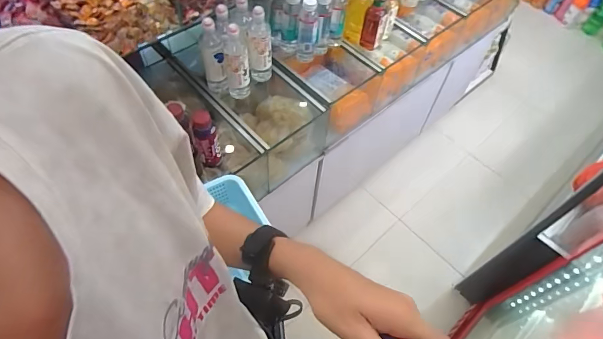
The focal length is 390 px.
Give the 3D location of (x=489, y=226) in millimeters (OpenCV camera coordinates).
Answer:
(880, 266, 1803)

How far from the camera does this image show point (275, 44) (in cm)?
128.9

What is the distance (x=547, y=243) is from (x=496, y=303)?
29.4 centimetres

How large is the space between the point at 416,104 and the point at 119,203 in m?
1.804

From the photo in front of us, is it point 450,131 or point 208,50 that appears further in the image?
point 450,131

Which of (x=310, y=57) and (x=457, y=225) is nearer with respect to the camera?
(x=310, y=57)

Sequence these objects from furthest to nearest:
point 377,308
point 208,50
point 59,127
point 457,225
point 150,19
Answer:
point 457,225 > point 208,50 > point 150,19 > point 377,308 > point 59,127

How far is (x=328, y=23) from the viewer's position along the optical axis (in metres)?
1.211

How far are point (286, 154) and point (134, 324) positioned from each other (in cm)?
98.4

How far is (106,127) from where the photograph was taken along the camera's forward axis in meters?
0.247

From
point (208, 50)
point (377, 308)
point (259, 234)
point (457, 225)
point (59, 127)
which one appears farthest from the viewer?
point (457, 225)

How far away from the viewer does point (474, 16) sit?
4.847 ft

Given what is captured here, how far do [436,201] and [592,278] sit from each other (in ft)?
2.854

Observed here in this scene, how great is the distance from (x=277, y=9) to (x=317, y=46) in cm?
18.4

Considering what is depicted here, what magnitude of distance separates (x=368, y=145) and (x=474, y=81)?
920mm

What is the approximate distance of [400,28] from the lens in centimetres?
141.0

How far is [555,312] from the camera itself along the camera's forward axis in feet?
3.702

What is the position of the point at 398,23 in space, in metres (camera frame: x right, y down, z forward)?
(0.349, -0.524, 1.385)

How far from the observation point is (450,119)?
6.911 ft

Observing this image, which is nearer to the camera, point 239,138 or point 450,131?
point 239,138

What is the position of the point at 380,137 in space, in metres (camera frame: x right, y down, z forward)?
(0.384, -0.155, 1.878)

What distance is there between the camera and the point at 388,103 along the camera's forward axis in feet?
4.705

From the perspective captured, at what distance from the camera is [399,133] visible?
1.931m
